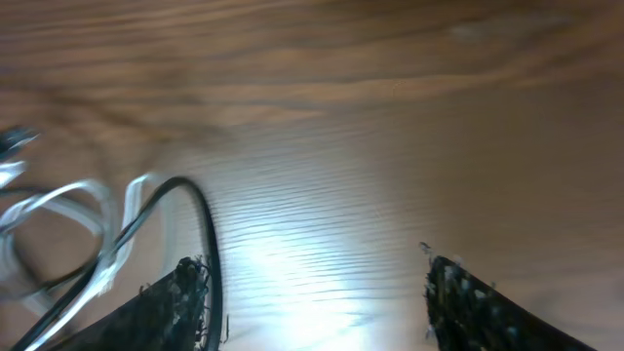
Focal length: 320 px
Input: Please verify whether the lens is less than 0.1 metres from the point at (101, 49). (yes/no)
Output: no
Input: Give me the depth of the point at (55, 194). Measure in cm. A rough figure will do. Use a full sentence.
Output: The estimated depth of the point at (55, 194) from the camera is 26 centimetres.
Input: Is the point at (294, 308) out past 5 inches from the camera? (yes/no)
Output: yes
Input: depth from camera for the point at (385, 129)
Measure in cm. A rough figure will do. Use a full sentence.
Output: The point at (385, 129) appears at a camera distance of 24 centimetres.
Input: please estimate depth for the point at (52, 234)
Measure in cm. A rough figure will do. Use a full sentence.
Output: The point at (52, 234) sits 26 centimetres from the camera.
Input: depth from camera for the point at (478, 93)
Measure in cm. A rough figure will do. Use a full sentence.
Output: From the viewpoint of this photo, the point at (478, 93) is 24 centimetres away.
